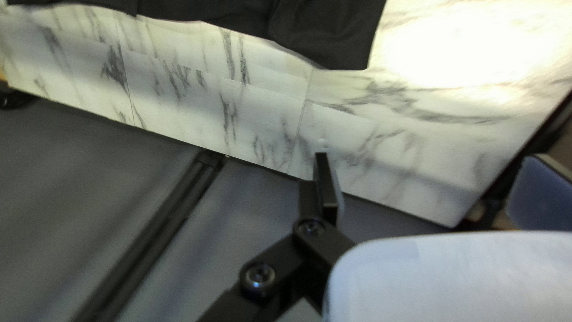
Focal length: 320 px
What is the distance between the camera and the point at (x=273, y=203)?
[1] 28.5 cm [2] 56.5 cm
2

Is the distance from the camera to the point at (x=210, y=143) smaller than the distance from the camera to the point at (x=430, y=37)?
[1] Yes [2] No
2

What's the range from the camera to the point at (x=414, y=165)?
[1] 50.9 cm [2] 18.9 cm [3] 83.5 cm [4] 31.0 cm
1

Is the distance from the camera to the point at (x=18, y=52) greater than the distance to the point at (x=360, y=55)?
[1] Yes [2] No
1

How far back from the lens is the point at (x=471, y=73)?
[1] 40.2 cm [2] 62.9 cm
1

